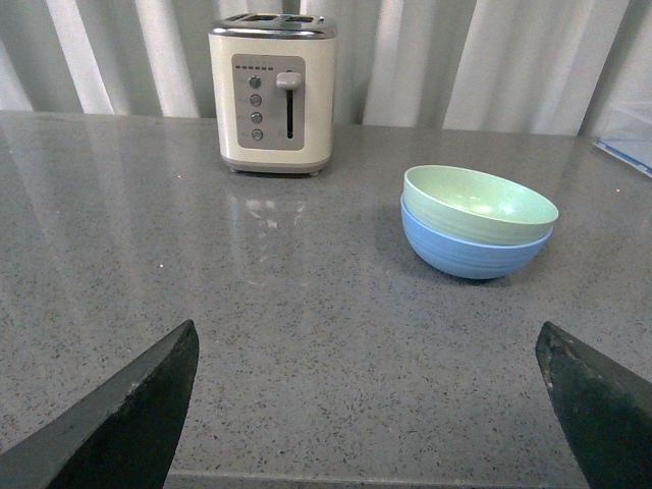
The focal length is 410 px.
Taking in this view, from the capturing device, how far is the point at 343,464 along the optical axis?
0.731 ft

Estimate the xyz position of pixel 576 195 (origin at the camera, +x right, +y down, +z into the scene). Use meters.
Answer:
(0.344, -0.076, 0.554)

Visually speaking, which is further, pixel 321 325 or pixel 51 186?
pixel 51 186

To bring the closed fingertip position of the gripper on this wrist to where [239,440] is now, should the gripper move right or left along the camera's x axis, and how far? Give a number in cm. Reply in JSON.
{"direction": "left", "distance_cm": 5.8}

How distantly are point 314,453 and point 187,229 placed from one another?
0.940 feet

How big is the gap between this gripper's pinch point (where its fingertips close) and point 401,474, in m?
0.158

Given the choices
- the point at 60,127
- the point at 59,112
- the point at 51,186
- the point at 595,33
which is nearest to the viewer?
the point at 51,186

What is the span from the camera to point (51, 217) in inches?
17.77

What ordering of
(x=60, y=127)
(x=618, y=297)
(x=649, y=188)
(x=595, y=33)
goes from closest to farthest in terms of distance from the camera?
(x=618, y=297) < (x=649, y=188) < (x=595, y=33) < (x=60, y=127)

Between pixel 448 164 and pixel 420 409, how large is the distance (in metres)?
0.472

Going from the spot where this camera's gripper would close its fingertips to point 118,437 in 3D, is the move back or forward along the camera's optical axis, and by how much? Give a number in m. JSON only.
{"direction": "back", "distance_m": 0.034}

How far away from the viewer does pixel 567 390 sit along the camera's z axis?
8.8 cm

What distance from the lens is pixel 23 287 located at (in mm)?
344

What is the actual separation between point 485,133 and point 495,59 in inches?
5.24

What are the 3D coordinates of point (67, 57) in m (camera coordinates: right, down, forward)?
(-0.477, -0.357, 0.744)

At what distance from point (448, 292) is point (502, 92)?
1.886 ft

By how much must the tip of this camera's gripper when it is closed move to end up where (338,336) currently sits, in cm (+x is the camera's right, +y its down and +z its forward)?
(0.1, 4.3, 20.4)

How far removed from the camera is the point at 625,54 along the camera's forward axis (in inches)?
28.18

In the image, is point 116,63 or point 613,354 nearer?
point 613,354

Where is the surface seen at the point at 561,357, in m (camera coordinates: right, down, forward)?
(0.053, 0.024, 0.091)

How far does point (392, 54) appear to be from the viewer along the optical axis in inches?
28.18

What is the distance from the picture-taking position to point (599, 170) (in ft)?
2.099

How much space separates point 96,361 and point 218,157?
41.4 centimetres

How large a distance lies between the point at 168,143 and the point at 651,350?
2.241ft

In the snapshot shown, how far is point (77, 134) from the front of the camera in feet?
2.326

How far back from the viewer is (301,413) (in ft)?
0.817

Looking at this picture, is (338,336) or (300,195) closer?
(338,336)
